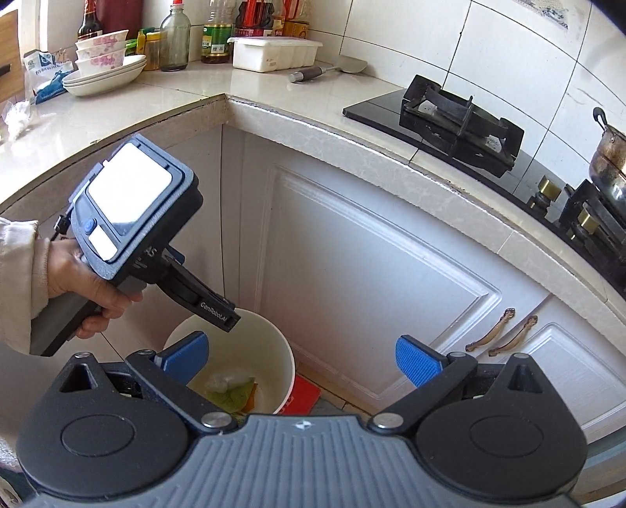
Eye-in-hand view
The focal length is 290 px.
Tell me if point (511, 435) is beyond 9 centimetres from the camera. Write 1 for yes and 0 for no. 0
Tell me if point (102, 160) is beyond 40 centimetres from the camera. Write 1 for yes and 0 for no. 0
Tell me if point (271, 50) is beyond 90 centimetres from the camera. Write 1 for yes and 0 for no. 0
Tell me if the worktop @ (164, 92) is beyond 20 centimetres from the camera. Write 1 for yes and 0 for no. 1
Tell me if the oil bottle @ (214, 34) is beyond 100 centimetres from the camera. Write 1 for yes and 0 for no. 0
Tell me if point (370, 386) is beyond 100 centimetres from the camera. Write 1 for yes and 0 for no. 0
